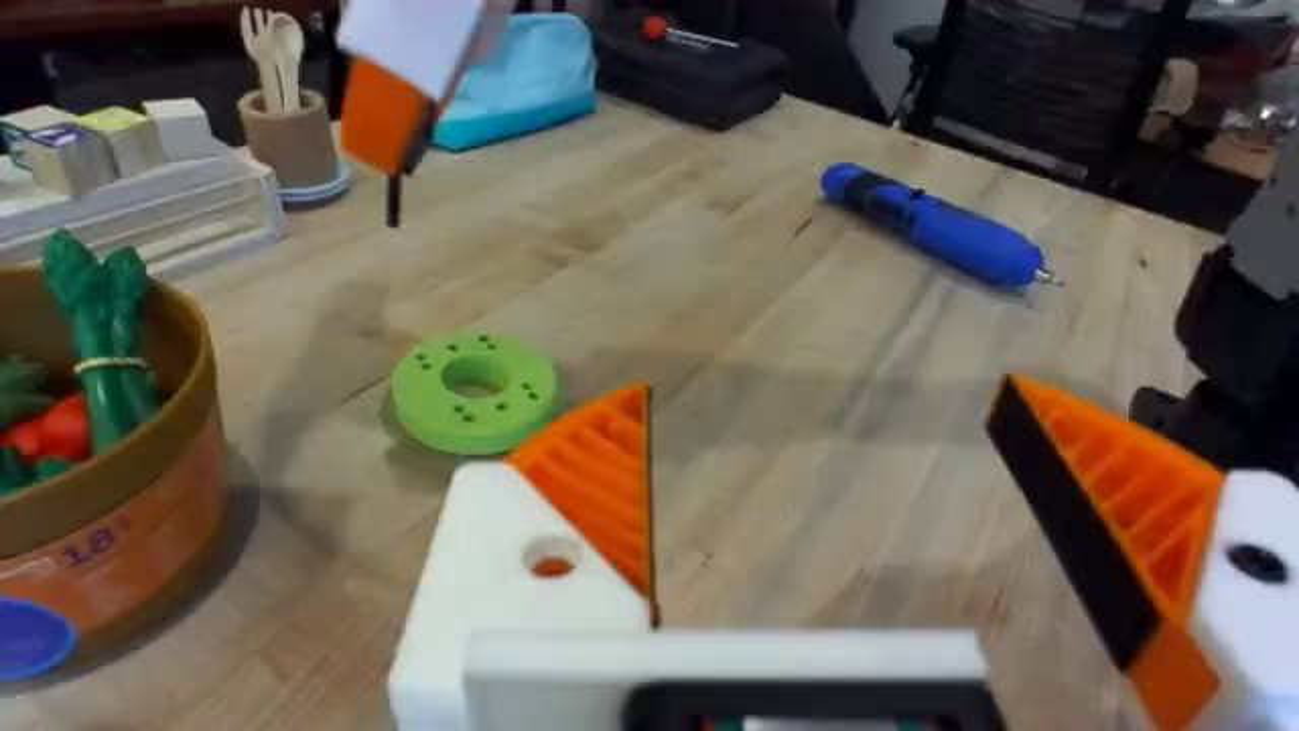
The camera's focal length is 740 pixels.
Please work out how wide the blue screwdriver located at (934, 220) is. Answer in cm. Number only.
4.4
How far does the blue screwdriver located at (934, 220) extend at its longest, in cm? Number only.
21.2
